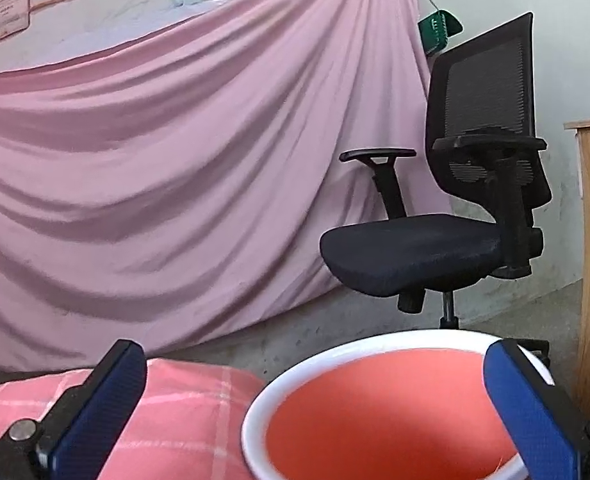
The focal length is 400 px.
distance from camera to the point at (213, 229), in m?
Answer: 1.114 m.
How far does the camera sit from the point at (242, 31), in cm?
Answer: 106.0 cm.
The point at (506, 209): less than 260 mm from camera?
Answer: No.
